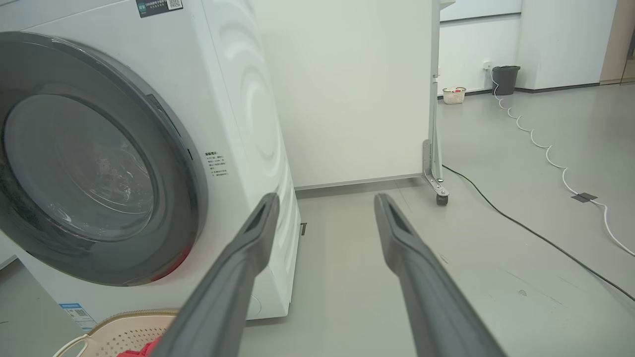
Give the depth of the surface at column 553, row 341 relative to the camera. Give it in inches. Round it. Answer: Somewhere near 19 in.
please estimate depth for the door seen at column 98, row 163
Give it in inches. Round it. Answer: About 18 in from the camera.
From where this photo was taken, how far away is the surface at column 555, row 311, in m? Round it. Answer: Somewhere near 0.54 m.
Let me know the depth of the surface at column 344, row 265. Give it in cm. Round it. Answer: I'd say 79 cm.
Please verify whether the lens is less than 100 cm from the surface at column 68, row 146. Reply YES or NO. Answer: YES.
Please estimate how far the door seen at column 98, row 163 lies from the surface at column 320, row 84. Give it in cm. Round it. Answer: They're about 75 cm apart.
